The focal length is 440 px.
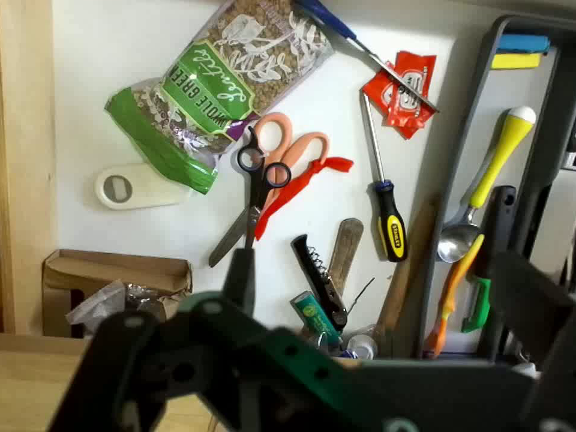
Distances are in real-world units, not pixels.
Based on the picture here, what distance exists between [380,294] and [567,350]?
0.45 m

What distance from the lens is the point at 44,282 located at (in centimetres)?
46.6

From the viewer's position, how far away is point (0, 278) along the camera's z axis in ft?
1.49

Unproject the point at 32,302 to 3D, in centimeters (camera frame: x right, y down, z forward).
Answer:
(-26.3, 8.8, 45.2)

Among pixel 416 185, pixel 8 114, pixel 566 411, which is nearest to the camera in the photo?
pixel 566 411

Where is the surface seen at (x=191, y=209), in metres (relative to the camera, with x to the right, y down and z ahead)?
(-0.107, -0.008, 0.489)

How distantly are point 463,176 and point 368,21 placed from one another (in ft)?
0.65

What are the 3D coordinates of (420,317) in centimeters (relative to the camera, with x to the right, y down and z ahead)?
(15.3, 11.7, 50.8)

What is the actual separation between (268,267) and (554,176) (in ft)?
1.09

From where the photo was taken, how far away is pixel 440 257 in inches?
19.75

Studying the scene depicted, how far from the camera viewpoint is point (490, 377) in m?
0.09

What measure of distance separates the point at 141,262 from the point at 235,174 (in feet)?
0.48

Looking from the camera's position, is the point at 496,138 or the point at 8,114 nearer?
the point at 8,114

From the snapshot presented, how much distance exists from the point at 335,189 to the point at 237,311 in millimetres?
393

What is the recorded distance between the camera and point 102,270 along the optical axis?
476 millimetres

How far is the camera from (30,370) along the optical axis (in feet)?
1.07

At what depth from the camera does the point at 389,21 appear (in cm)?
45.2

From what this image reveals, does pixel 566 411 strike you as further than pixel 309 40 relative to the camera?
No

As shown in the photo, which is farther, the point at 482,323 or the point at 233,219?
the point at 482,323

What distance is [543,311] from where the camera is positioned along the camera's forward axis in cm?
12.7

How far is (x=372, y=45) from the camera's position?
45.7 cm

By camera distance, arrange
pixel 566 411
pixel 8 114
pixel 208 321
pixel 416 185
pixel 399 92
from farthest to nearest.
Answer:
pixel 416 185 > pixel 399 92 > pixel 8 114 > pixel 208 321 > pixel 566 411

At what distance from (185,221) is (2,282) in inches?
7.13
